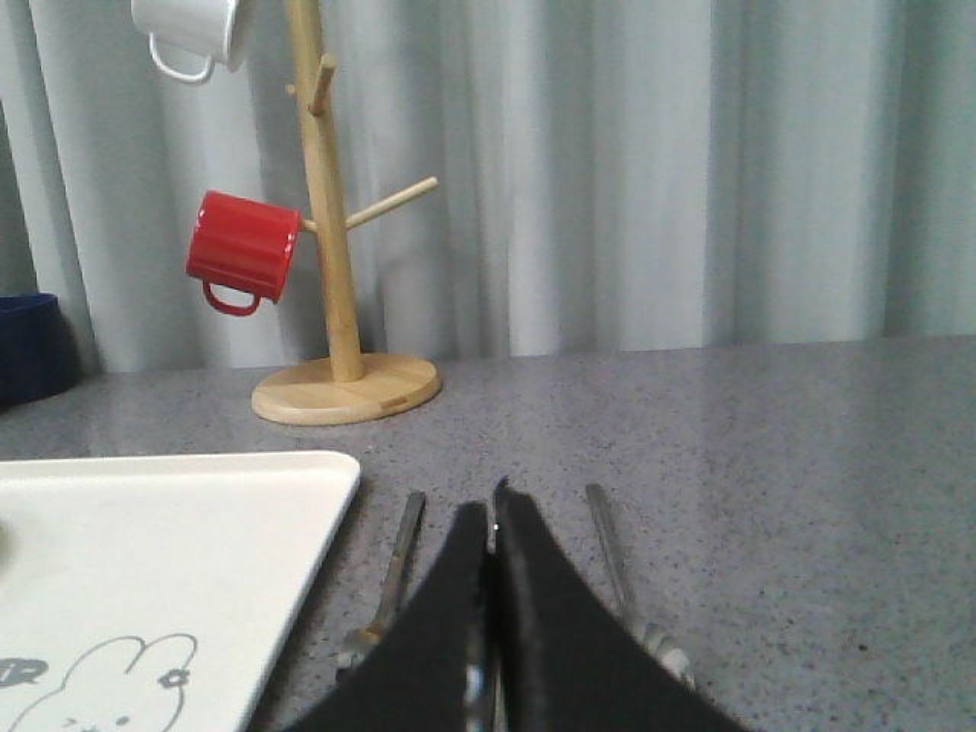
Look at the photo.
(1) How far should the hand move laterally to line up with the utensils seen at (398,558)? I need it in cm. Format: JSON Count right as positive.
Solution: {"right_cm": -4.5}
